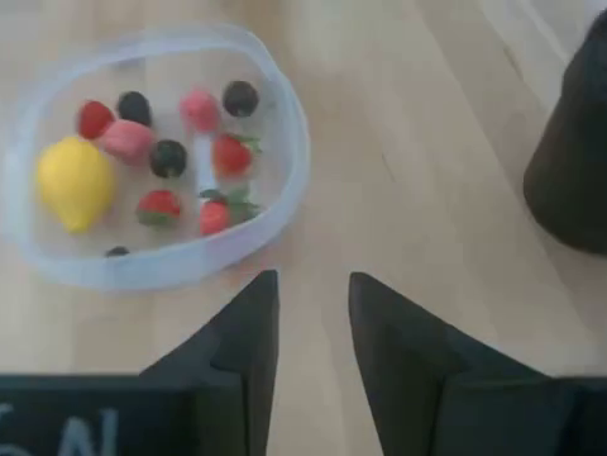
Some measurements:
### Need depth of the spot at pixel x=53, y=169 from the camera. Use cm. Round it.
23 centimeters

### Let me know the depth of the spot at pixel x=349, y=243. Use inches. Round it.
10 inches

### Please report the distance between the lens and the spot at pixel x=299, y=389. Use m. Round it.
0.22 meters

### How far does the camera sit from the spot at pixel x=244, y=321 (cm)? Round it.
7 centimeters

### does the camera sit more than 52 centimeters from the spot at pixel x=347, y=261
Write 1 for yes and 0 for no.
0

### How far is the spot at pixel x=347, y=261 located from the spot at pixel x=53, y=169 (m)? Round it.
0.18 meters

